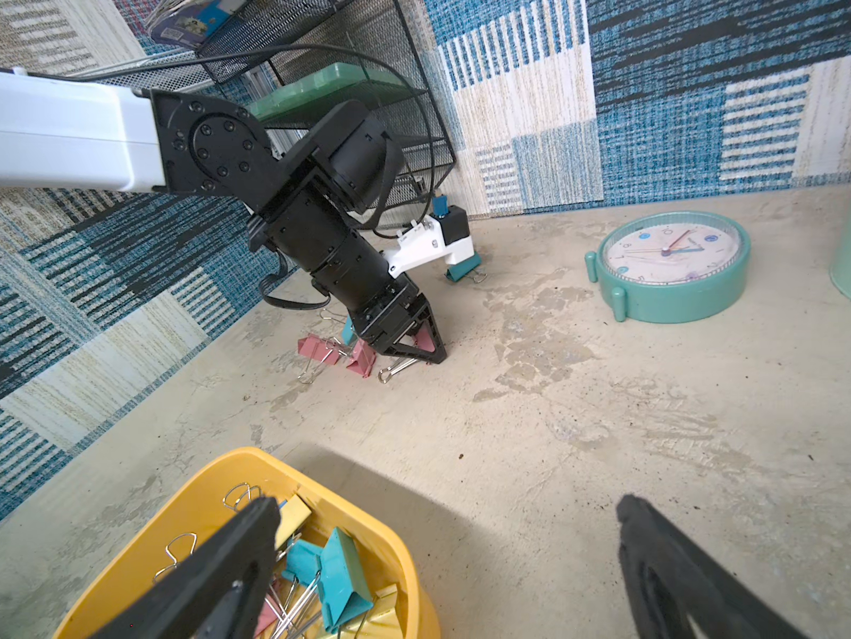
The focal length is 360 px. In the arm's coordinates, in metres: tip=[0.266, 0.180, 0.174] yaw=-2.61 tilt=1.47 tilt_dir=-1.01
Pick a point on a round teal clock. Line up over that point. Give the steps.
Round teal clock: pixel (667, 267)
Where the gripper would land: below the picture
Error right in the picture ≈ 0.174 m
Error up in the picture ≈ 0.250 m
Picture right, in the arm's axes = (cos(yaw), sin(yaw)) = (cos(-2.61), sin(-2.61)) = (-0.862, -0.507)
Picture up, in the arm's axes = (-sin(yaw), cos(yaw)) = (0.507, -0.862)
Move = error right × picture right + error up × picture up = 0.174 × (-0.862, -0.507) + 0.250 × (0.507, -0.862) = (-0.023, -0.304) m
Target = tip + move = (0.266, 0.180) + (-0.023, -0.304) = (0.243, -0.124) m
Length of the move = √((-0.023)² + (-0.304)²) = 0.305 m
Already lined up (within 0.02 m)? 0.305 ≥ 0.02, so no
